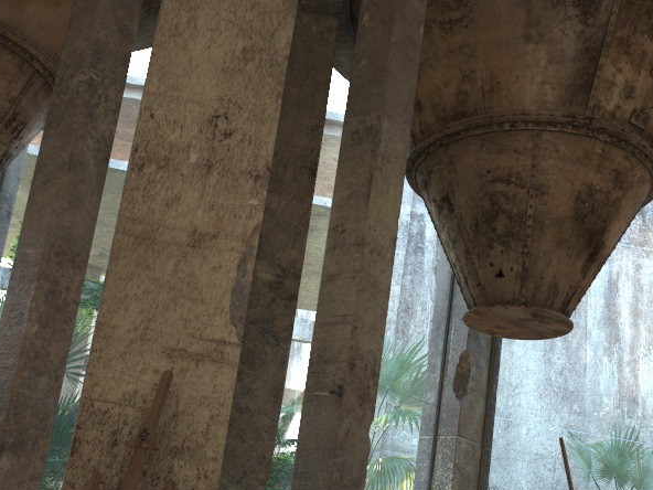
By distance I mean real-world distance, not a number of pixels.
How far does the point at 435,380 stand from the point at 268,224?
111ft

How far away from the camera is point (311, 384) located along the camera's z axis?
18.7 feet

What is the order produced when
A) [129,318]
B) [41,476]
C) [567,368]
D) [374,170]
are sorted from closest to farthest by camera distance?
1. [129,318]
2. [41,476]
3. [374,170]
4. [567,368]

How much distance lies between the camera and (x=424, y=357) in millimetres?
46338

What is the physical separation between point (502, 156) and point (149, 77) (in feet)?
11.5

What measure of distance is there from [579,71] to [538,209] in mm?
985

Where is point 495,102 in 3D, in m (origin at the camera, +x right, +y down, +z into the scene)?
(1.21, -1.01, 7.27)

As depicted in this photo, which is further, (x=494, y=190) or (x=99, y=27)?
(x=494, y=190)

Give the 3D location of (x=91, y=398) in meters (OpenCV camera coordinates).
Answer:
(-0.97, 0.63, 3.91)

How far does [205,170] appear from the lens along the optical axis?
434 cm

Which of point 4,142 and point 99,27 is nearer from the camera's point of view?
point 99,27

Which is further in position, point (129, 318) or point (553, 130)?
point (553, 130)

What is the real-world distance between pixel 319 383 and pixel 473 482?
4645 millimetres

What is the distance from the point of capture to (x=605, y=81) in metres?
7.16

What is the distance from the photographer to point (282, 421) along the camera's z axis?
4578 cm

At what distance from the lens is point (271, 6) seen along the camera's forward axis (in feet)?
15.3

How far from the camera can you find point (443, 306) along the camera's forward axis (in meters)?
41.4

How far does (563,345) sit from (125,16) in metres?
47.8

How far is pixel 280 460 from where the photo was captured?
43.5 m

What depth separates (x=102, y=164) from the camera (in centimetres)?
598

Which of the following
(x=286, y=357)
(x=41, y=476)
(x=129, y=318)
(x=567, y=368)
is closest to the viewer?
(x=129, y=318)

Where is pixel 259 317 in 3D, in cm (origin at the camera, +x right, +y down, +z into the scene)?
(-54, 59, 783)

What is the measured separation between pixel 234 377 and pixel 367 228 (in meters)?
2.09
